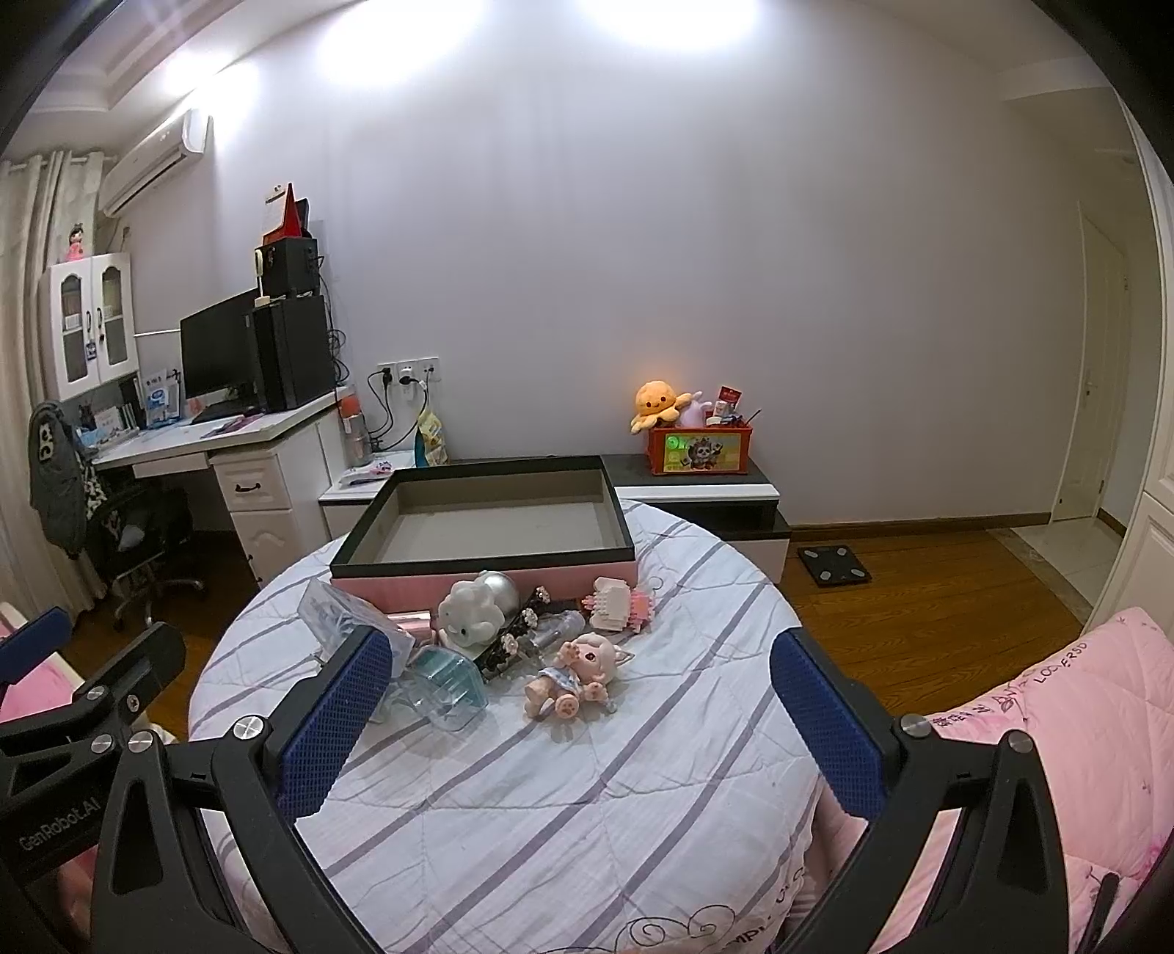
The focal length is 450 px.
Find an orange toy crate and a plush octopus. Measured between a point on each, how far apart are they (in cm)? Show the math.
Orange toy crate: at (674, 448), depth ≈ 141.0 cm
Plush octopus: at (658, 402), depth ≈ 138.7 cm
Difference in the image plane ≈ 15.3 cm
Depth difference = 141.0 - 138.7 = 2.3 cm
Total distance = sqrt(difference in the image plane^2 + depth difference^2) = sqrt(15.3^2 + 2.3^2) = 15.5 cm
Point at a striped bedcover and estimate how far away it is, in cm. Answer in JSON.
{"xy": [654, 826], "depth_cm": 20.9}
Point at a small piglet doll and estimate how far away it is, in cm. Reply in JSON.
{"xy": [585, 664], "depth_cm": 30.1}
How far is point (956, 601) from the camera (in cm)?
129.7
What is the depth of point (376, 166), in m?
1.172
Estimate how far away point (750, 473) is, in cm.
143.5
